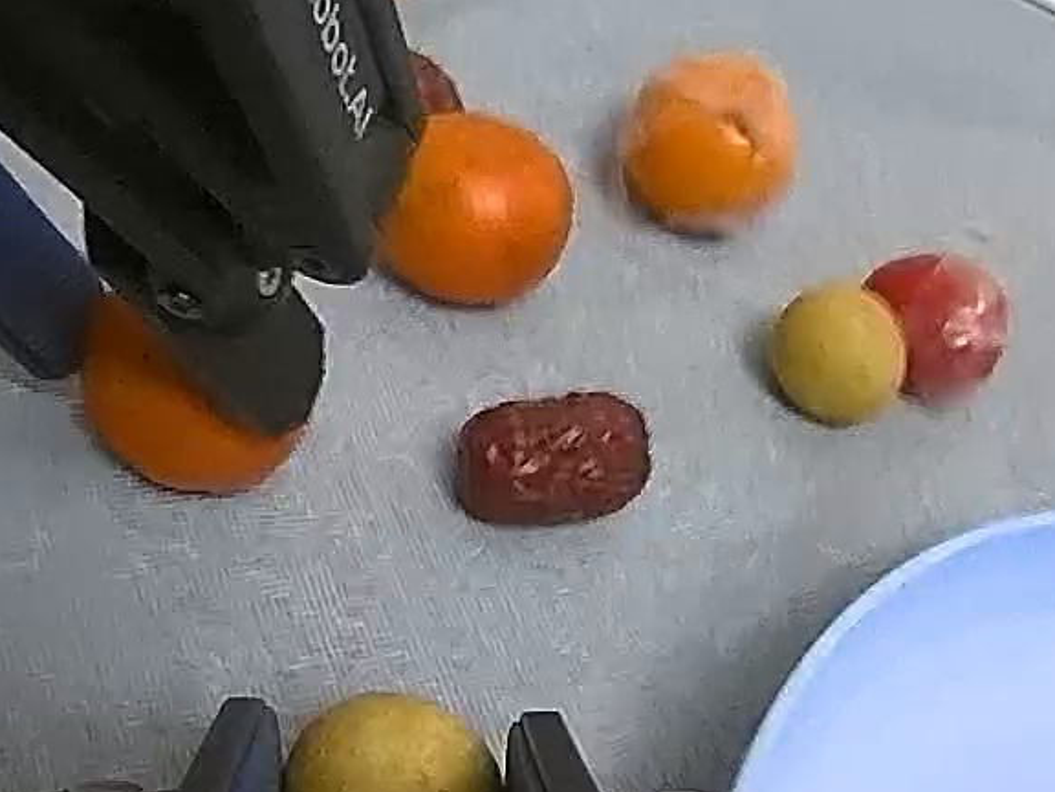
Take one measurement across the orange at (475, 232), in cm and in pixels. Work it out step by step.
True span ≈ 3.6 cm
Opposite edges: (448, 300), (518, 127)
Span in the image = √((518 - 448)² + (300 - 127)²) = 187 px
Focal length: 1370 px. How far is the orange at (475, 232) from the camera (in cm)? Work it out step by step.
Depth = focal length × true span / span in the image = 1370 × 3.6 / 187 = 26.4 cm
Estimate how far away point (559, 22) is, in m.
0.33
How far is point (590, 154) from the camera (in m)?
0.30
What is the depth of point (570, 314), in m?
0.27
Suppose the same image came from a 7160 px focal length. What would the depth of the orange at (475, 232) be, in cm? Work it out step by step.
Depth = focal length × true span / span in the image = 7160 × 3.6 / 187 = 137.8 cm
